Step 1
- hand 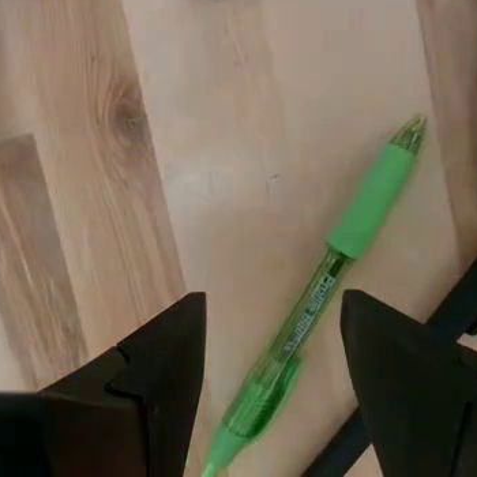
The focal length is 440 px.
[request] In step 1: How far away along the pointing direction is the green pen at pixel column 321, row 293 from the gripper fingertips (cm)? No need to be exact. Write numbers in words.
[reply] Three centimetres.
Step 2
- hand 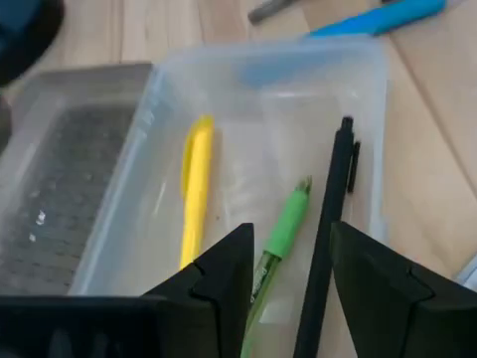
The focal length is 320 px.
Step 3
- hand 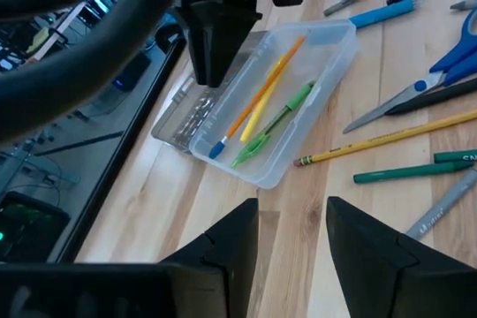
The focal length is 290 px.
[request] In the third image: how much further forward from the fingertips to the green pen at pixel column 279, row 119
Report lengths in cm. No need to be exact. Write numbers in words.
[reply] Twenty-four centimetres.
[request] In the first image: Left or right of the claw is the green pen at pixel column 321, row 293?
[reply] Right.
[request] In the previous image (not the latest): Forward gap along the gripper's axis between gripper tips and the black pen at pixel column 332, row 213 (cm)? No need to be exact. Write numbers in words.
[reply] Five centimetres.
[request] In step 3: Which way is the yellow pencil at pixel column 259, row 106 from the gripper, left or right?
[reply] Left.
